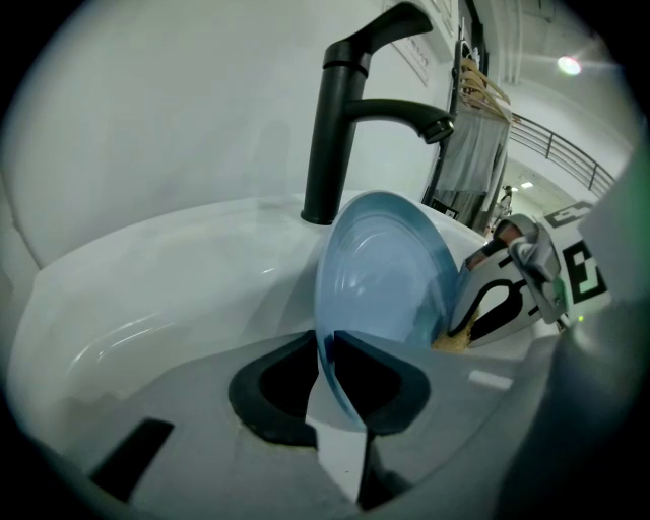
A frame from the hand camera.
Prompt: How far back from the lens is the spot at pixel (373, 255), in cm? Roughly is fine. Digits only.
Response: 15

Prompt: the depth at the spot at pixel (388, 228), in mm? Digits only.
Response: 160

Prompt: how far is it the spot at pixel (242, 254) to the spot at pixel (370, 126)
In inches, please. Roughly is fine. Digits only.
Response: 13

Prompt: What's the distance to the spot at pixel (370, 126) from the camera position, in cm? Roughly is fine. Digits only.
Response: 25

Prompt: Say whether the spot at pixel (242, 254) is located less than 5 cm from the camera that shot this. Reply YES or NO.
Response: NO.

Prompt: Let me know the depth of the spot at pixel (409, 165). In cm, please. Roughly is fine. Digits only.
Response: 39

